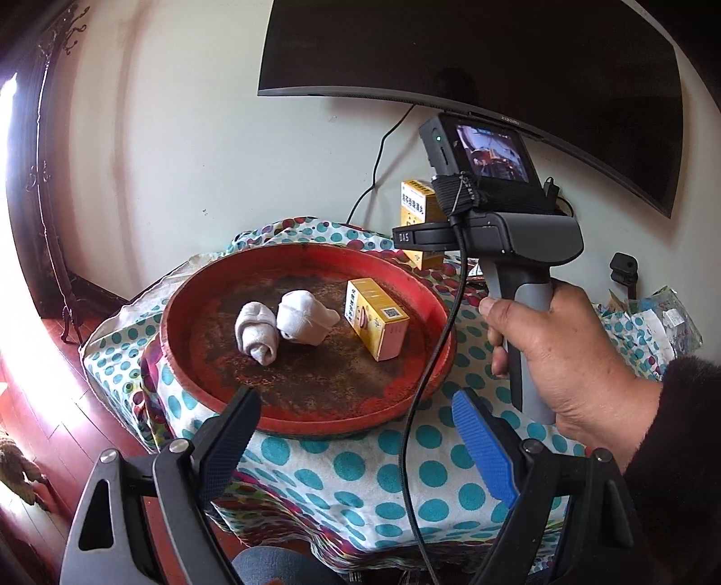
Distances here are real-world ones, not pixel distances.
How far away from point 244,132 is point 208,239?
35.0cm

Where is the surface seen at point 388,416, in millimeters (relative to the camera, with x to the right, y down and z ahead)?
(24, 77, 190)

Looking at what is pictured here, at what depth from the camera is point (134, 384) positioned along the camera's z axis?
352 mm

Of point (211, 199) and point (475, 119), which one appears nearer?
point (475, 119)

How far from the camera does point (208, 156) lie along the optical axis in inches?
23.69

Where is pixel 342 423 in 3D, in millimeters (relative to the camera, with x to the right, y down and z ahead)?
(-9, 78, 180)

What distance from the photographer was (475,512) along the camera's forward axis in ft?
0.531

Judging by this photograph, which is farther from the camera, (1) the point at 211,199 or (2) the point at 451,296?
(1) the point at 211,199

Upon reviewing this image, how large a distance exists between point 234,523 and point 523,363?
1.539ft

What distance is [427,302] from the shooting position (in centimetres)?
35.6

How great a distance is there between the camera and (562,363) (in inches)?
4.58

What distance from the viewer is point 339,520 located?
0.685 ft

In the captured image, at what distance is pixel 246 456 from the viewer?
210mm

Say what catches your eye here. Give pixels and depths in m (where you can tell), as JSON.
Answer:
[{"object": "polka-dot cloth", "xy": [361, 468], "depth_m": 0.190}, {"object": "TV", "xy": [473, 50]}, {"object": "tray", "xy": [311, 421]}]

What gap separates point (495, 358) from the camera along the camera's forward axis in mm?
186

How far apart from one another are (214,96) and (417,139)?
1.810 feet

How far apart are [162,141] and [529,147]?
3.323 ft
